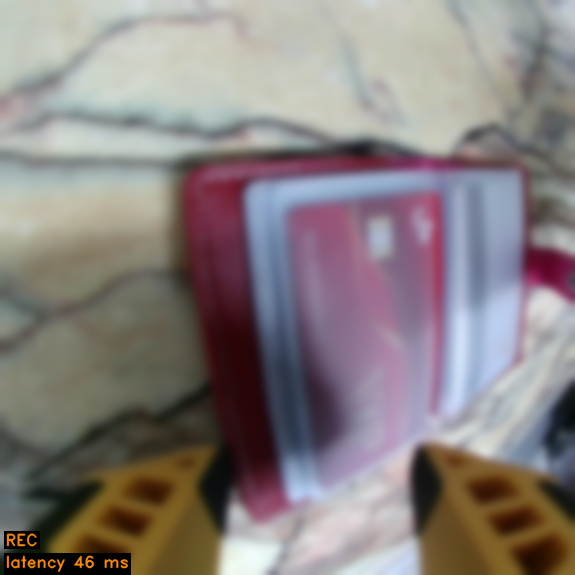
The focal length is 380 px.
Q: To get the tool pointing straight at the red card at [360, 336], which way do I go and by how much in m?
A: right: 0.017, then up: 0.023
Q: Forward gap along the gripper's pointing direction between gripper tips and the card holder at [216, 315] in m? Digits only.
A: 0.005
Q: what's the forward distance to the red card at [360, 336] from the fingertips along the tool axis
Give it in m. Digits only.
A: 0.020
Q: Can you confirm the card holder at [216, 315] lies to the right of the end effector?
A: No
